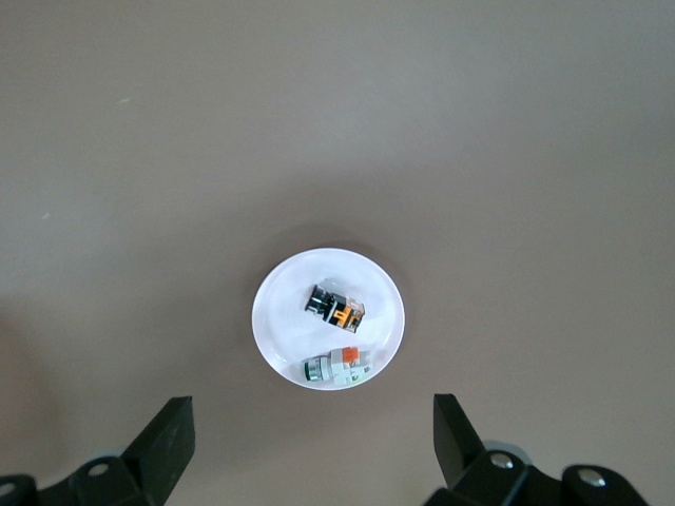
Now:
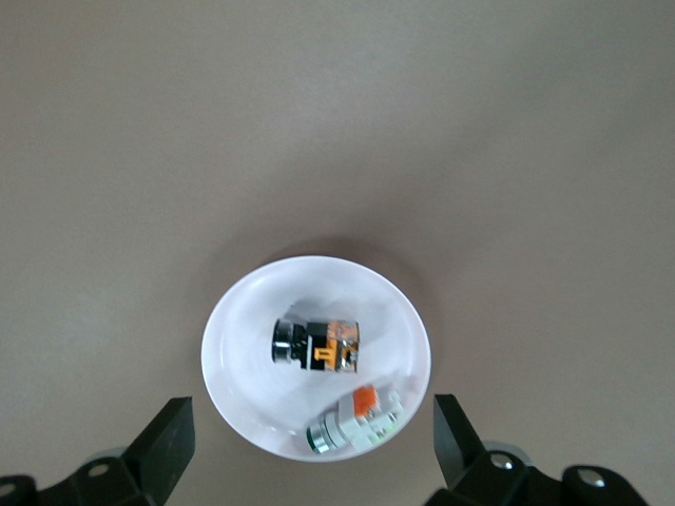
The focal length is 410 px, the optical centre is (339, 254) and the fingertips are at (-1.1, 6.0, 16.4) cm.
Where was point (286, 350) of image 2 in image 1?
[317, 305]
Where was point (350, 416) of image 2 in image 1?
[339, 361]
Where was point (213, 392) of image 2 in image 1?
[254, 319]
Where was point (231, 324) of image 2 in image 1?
[280, 279]
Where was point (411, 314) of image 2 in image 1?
[399, 309]
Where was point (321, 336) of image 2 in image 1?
[342, 304]
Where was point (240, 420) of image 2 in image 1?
[263, 343]
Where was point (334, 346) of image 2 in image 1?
[348, 312]
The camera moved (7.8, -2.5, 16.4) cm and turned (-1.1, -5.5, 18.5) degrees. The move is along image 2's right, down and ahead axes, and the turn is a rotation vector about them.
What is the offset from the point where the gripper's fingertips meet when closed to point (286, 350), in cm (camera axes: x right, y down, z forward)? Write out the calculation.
Match in image 1: (317, 305)
Lens distortion: small
Corrected for the turn = (317, 305) rotated by (1.1, 5.5, -18.5) degrees = (372, 295)
Parallax in x = 372 - 286 = 86 px
Pixels from centre = 372 - 339 = 33 px
Depth = (focal length × move right - pixels from centre × move ahead) / parallax = (410 × 7.8 - 33 × 16.4) / 86 = (3198 - 541.2) / 86 = 2656.8 / 86 = 30.9 cm
Right of the camera = (x - centre x) × depth / focal length = (286 - 339) × 30.9 / 410 = -4.0 cm
Down from the camera = (y - centre y) × depth / focal length = (350 - 254) × 30.9 / 410 = 7.2 cm
From the fingertips = (right, down, depth) - fingertips = (-4.0, 7.2, 30.9) - (-1.1, 6.0, 16.4) = (-2.9, 1.2, 14.5) cm
Between the fingers? no
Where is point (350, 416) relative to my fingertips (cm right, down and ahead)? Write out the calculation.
Match in image 1: (339, 361)
Lens distortion: small
Corrected for the turn = (339, 361) rotated by (1.1, 5.5, -18.5) degrees = (411, 342)
Parallax in y = 342 - 416 = -74 px
Pixels from centre = 342 - 254 = 88 px
Depth = (focal length × move down - pixels from centre × move ahead) / parallax = (410 × (-2.5) - 88 × 16.4) / (-74) = (-1025 - 1443.2) / (-74) = -2468.2 / (-74) = 33.4 cm
Right of the camera = (x - centre x) × depth / focal length = (350 - 339) × 33.4 / 410 = 0.9 cm
Down from the camera = (y - centre y) × depth / focal length = (416 - 254) × 33.4 / 410 = 13.2 cm
From the fingertips = (right, down, depth) - fingertips = (0.9, 13.2, 33.4) - (-1.1, 6.0, 16.4) = (2.0, 7.2, 17.0) cm
Between the fingers? no
